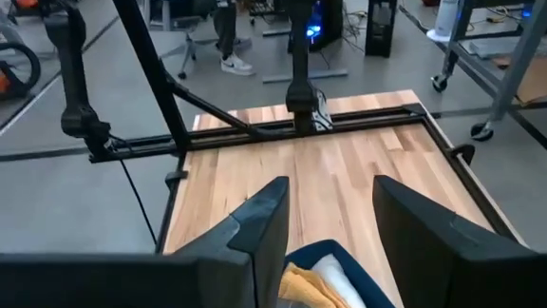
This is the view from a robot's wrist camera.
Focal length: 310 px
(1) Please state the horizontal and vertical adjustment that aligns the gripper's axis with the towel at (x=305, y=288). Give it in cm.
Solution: Shift 0.8 centimetres left and 33.1 centimetres down.
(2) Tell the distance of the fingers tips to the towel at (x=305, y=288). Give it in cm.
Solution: I estimate 43.1 centimetres.
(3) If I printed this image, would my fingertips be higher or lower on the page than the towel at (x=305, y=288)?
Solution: The fingertips are higher in the image.
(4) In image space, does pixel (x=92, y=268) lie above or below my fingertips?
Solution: Pixel (x=92, y=268) appears below the fingertips in the picture.
